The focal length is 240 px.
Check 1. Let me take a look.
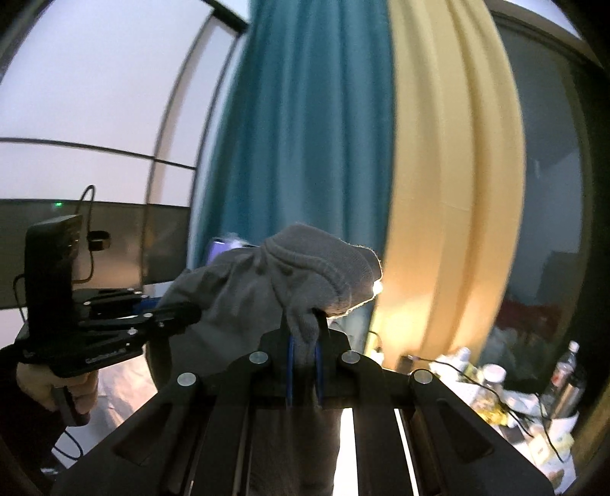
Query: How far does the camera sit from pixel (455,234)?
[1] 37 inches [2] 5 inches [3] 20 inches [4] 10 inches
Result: [3] 20 inches
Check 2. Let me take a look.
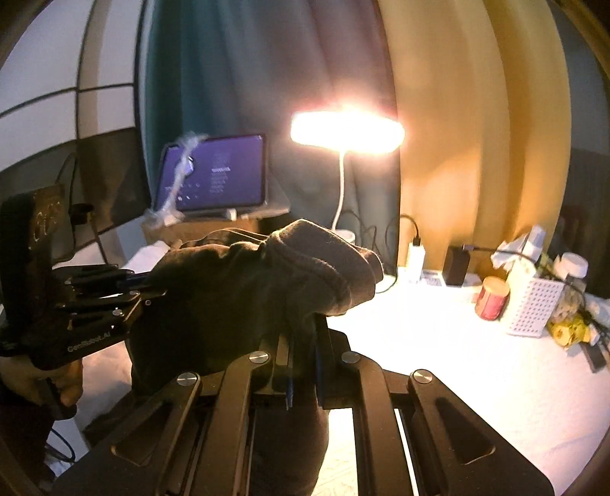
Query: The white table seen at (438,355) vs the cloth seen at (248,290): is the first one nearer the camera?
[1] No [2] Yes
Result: [1] No
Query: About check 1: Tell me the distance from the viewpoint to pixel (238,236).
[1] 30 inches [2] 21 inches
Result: [1] 30 inches
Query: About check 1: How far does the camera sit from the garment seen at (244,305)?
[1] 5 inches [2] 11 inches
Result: [1] 5 inches
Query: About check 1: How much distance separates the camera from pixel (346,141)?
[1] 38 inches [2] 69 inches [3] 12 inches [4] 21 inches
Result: [4] 21 inches
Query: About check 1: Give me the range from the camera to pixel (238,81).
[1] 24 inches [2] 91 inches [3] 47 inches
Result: [1] 24 inches
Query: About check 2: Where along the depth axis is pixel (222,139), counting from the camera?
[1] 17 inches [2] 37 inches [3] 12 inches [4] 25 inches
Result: [1] 17 inches
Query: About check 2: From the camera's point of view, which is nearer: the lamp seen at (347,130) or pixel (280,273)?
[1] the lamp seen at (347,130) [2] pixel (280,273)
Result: [2] pixel (280,273)
